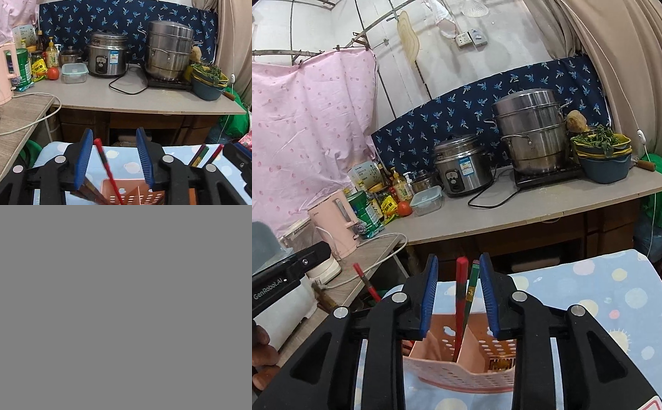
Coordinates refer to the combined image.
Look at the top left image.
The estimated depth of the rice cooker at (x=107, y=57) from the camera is 78.6 cm.
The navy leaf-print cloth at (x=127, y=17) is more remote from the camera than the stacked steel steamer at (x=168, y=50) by 21.4 cm.
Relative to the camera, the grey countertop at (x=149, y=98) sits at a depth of 70.2 cm.
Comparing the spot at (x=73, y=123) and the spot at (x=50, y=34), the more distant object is the spot at (x=50, y=34).
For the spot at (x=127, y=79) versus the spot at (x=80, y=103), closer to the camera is the spot at (x=80, y=103).
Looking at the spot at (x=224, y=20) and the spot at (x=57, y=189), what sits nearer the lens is the spot at (x=57, y=189).
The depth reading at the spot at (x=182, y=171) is 7.1 cm.
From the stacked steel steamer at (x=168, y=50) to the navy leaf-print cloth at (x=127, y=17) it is 44.9 cm.
